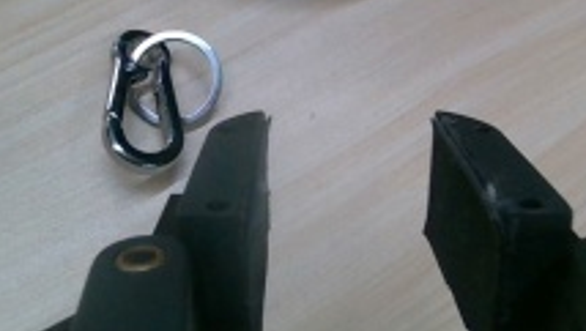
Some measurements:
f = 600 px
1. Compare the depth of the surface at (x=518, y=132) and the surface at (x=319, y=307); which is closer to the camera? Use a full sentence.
Of the surface at (x=518, y=132) and the surface at (x=319, y=307), the camera is closer to the surface at (x=319, y=307).
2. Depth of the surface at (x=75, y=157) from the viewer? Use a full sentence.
Along the camera's viewing axis, the surface at (x=75, y=157) is 17.6 centimeters out.
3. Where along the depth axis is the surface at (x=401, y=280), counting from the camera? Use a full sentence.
The estimated depth of the surface at (x=401, y=280) from the camera is 18.8 centimeters.
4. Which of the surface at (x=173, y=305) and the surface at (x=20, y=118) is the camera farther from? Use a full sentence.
Of the pair the surface at (x=173, y=305) and the surface at (x=20, y=118), the one farther out is the surface at (x=20, y=118).
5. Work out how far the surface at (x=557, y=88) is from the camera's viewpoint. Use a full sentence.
From the viewpoint of this photo, the surface at (x=557, y=88) is 22.1 centimeters away.
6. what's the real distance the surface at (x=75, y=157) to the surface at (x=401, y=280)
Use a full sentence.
The actual distance between the surface at (x=75, y=157) and the surface at (x=401, y=280) is close to 10.6 centimeters.
